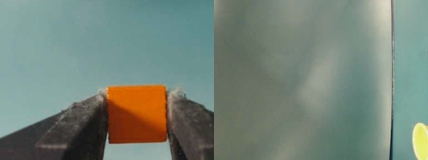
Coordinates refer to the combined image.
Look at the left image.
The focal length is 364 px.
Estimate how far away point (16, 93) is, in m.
0.316
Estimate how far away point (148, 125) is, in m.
0.153
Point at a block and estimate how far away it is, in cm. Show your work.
Position in the image: (137, 113)
Edges: (136, 86), (138, 143)
Span in the image = √((138 - 136)² + (143 - 86)²) = 57 px
Actual span ≈ 2.4 cm
Depth = focal length · actual span / span in the image = 364 · 2.4 / 57 = 15.3 cm
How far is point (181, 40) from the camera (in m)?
0.301
